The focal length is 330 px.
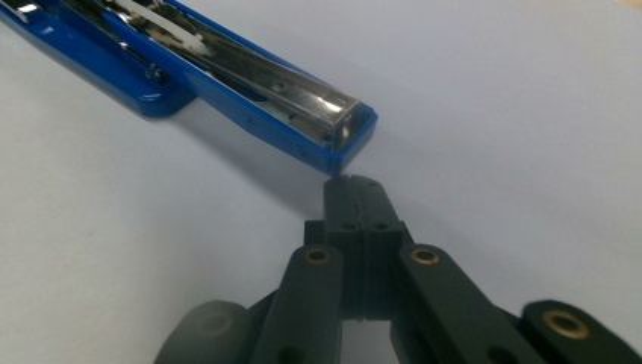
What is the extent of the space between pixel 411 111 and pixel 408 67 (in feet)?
0.100

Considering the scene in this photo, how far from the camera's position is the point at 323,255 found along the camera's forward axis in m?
0.071

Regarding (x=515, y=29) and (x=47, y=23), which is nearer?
(x=47, y=23)

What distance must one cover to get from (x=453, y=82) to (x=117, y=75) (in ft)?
0.509

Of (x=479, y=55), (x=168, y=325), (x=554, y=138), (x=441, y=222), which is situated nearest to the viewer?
(x=168, y=325)

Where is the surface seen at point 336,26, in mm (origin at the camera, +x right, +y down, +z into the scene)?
(9, -86, 182)

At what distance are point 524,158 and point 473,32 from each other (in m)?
0.087

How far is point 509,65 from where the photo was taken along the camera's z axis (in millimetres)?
173

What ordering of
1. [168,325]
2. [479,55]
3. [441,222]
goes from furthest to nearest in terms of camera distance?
1. [479,55]
2. [441,222]
3. [168,325]

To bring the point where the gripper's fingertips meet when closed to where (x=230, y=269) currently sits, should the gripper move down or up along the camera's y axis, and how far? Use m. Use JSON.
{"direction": "down", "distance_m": 0.023}

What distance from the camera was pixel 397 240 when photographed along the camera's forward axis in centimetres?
7.7

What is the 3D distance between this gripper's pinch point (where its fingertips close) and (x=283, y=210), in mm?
25

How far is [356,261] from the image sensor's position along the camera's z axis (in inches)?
3.01

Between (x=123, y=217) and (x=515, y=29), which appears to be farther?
(x=515, y=29)

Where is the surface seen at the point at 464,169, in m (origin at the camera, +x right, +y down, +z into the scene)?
(0.060, -0.005, 0.137)

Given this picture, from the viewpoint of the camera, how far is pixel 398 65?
168 millimetres

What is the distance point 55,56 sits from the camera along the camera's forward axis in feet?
0.517

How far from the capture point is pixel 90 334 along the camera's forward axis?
0.098 m

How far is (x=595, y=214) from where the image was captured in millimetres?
129

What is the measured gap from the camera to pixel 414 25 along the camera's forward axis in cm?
18.7

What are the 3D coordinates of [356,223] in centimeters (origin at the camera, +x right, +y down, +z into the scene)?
(0.9, 1.0, 7.9)

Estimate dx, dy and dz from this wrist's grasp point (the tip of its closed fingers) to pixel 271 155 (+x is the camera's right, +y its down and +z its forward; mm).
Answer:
(-29, -17, 23)

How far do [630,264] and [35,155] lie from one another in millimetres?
229

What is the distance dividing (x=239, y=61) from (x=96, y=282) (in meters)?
0.087

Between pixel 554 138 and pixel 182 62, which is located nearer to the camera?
pixel 182 62

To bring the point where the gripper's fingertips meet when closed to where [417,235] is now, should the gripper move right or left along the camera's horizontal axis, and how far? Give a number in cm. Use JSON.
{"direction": "right", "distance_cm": 2.7}

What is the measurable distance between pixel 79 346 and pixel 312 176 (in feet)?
0.301
